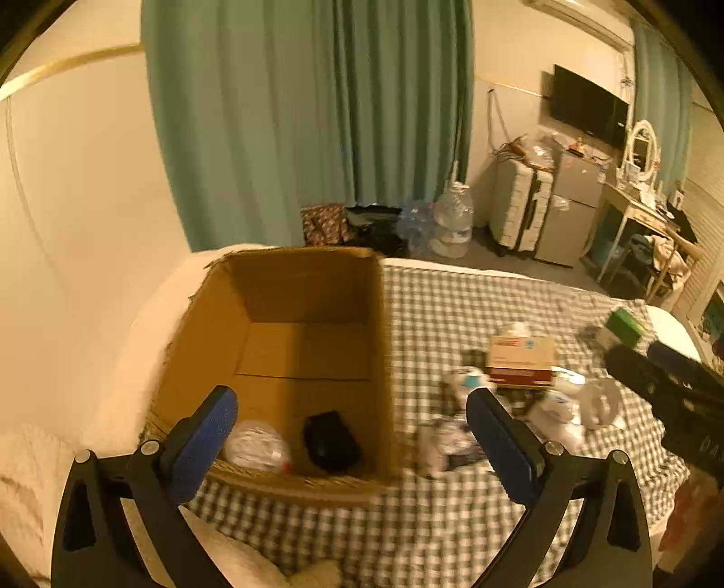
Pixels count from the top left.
The spot at (200,420) and the spot at (466,84) differ in depth, and the closer of them is the spot at (200,420).
The spot at (136,417) and the spot at (213,518) differ in depth, and the closer of them is the spot at (213,518).
The spot at (137,300) and the spot at (524,378) differ in depth, and the closer of them is the spot at (524,378).
Relative to the camera, the spot at (450,430) sits at a depth of 10.9 in.
Taking depth into account, the spot at (466,84) and the spot at (136,417) are 87.4 in apart.
